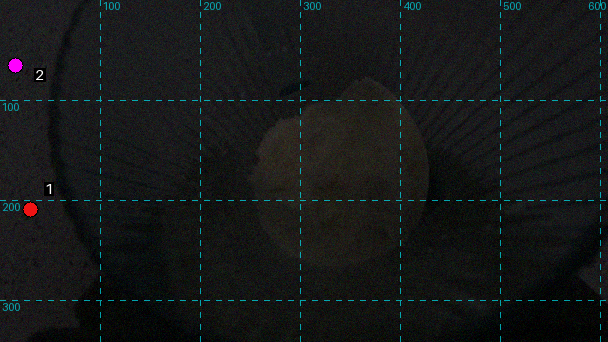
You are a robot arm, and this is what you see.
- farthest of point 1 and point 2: point 2
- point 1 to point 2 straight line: 0.098m
